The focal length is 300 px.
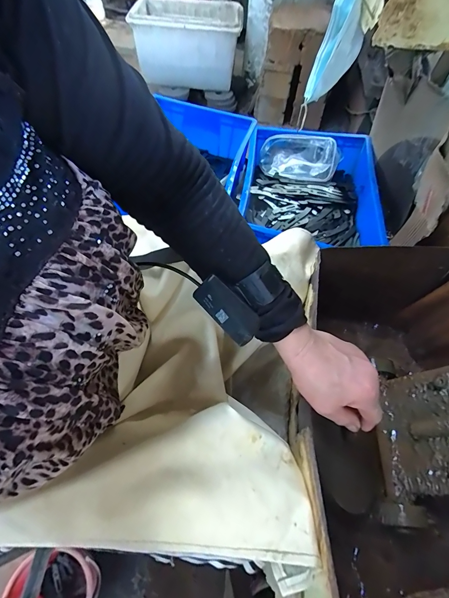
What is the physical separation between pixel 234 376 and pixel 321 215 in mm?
455

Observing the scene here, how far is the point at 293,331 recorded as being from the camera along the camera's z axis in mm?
317

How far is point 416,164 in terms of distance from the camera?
60.3 cm

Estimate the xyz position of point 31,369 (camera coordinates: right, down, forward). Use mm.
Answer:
(-110, 40, 172)

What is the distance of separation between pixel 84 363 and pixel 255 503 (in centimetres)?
23.0

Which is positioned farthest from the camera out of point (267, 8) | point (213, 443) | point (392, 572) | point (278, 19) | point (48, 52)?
point (267, 8)

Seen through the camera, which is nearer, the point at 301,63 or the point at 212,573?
the point at 212,573

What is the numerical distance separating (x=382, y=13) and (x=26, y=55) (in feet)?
1.56

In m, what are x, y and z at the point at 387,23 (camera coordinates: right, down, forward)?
(0.227, -0.386, 0.418)

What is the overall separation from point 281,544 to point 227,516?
0.191 ft

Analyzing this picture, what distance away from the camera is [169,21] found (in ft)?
6.10

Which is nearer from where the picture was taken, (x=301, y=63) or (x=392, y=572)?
(x=392, y=572)

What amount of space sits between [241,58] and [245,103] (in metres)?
0.37

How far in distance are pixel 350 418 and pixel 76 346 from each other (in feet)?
0.95

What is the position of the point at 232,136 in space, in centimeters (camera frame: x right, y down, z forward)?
(2.2, -45.0, 82.7)

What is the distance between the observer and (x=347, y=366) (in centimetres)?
31.9

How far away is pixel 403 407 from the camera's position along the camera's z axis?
18.18 inches

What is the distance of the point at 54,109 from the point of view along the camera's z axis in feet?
0.62

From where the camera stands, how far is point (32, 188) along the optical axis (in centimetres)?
18.6

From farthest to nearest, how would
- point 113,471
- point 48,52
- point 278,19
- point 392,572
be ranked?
point 278,19 > point 392,572 > point 113,471 > point 48,52

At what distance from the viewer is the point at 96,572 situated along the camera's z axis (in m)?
0.78

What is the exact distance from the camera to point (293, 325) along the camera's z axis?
32.1 cm

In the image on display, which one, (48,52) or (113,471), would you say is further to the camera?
(113,471)
